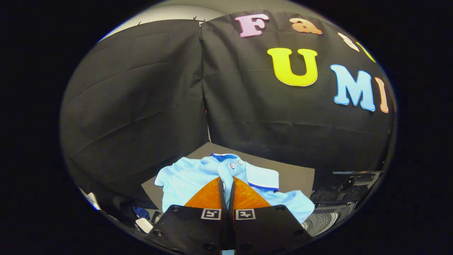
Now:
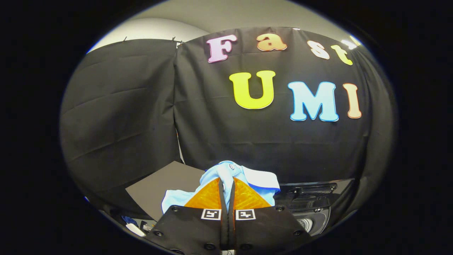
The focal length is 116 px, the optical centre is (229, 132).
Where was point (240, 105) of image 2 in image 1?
[280, 81]
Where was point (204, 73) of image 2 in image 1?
[237, 46]
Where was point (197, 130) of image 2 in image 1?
[230, 106]
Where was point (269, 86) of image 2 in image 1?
[313, 64]
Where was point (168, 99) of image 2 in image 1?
[196, 73]
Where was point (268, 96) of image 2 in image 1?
[311, 74]
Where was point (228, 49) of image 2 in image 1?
[261, 26]
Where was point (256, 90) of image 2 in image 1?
[299, 67]
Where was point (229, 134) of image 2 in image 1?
[267, 112]
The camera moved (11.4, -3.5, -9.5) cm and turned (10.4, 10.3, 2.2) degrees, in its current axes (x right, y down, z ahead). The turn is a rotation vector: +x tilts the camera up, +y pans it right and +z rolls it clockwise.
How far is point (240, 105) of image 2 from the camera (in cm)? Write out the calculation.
Same point in image 1: (280, 81)
Lens distortion: too large to triangulate
Depth ≈ 79.7 cm
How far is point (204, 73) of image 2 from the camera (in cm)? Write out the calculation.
Same point in image 1: (237, 46)
Lens distortion: too large to triangulate
Depth ≈ 78.5 cm
